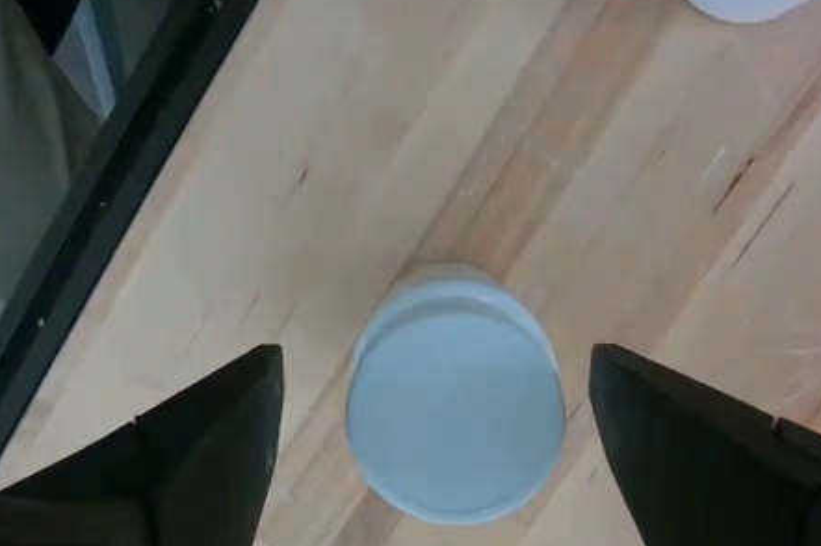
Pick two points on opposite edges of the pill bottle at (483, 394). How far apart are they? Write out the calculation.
Physical span ≈ 3.4 cm
Opposite edges: (348, 394), (561, 394)
Span in the image = 561 - 348 = 213 px
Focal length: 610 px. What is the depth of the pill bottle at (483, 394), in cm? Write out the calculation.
Depth = focal length * physical span / span in the image = 610 * 3.4 / 213 = 9.7 cm
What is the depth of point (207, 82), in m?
0.167
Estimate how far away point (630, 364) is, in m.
0.097
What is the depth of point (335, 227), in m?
0.167
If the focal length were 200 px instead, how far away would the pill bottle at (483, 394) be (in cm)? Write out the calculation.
Depth = focal length * physical span / span in the image = 200 * 3.4 / 213 = 3.2 cm
